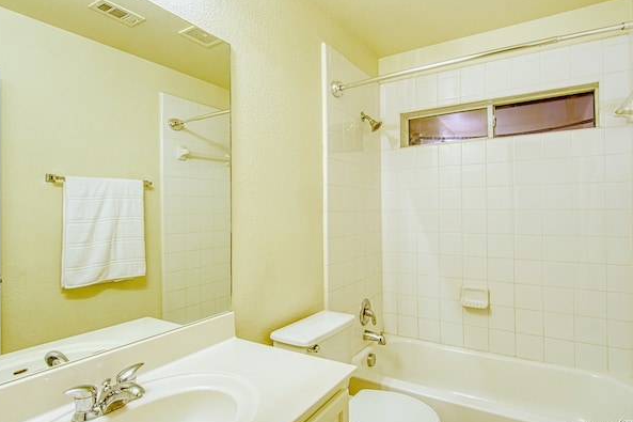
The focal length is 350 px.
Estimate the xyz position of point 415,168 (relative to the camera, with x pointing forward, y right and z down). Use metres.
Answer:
(2.53, 0.72, -0.31)

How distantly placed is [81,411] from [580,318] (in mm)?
2432

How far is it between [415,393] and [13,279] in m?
1.72

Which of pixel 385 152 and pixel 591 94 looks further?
pixel 385 152

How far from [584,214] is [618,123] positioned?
53 cm

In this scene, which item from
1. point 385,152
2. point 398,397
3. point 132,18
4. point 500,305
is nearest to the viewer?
point 132,18

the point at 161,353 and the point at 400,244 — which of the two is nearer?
the point at 161,353

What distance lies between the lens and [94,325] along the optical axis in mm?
1015

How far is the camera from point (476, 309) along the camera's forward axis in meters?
2.33

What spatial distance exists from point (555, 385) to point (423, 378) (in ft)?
2.52

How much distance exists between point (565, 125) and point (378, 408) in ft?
6.45

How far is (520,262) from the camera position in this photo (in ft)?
7.18

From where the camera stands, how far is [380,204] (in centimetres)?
267

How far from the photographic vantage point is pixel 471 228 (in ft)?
7.65

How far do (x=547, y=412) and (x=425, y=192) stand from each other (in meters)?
1.48

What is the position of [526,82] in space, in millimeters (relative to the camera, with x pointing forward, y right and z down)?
(2155, 1324, -807)

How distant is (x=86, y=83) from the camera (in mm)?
993

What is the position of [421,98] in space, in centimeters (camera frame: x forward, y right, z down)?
(252, 76, -82)

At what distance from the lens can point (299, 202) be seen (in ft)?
5.96

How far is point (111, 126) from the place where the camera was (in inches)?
41.3

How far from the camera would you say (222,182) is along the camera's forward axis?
1.39 meters

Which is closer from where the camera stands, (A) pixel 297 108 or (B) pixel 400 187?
(A) pixel 297 108

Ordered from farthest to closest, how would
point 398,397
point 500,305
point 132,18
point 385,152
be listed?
point 385,152, point 500,305, point 398,397, point 132,18
